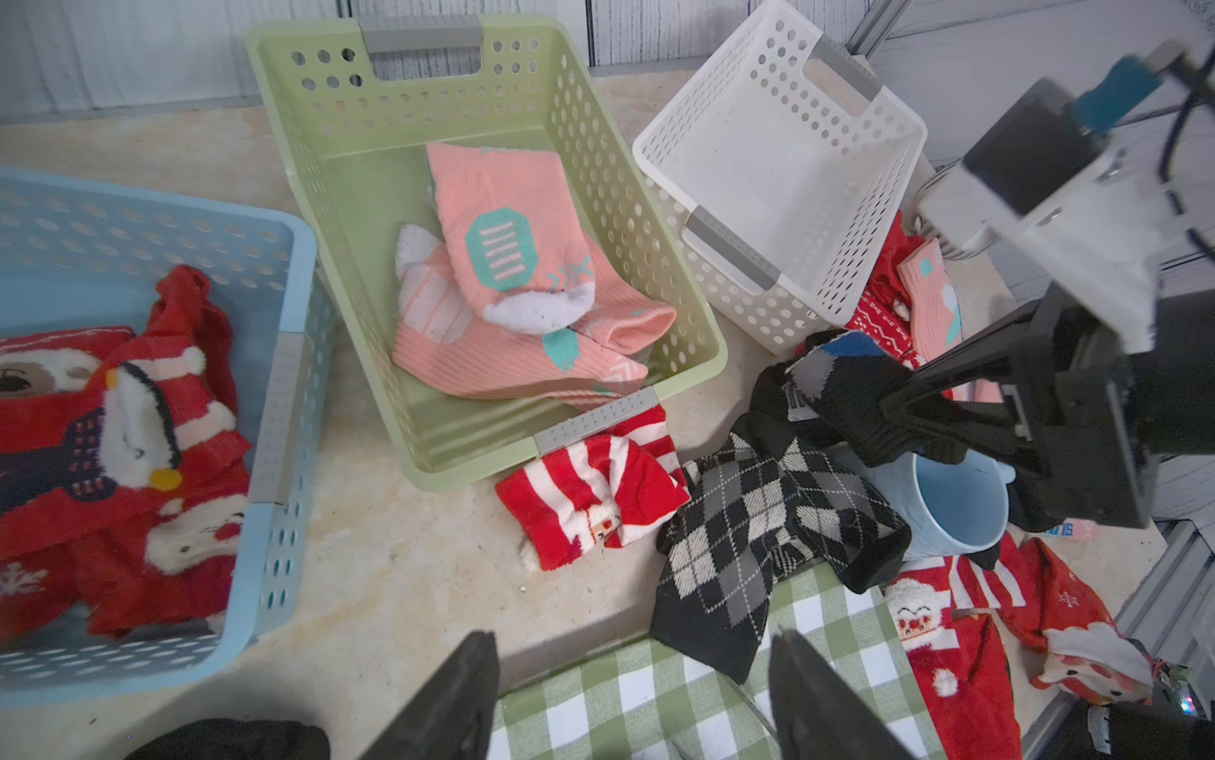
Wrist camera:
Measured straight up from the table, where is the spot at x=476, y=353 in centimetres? 3.3 cm
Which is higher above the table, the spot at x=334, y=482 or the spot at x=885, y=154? the spot at x=885, y=154
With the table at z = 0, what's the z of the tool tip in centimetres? 21.0 cm
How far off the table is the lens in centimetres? 31.2 cm
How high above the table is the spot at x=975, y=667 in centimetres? 1.7 cm
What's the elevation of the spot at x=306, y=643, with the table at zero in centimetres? 0.0 cm
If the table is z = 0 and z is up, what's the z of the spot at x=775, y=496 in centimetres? 4.2 cm
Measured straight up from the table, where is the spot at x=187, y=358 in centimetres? 5.0 cm
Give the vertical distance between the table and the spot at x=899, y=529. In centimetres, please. 6.1 cm
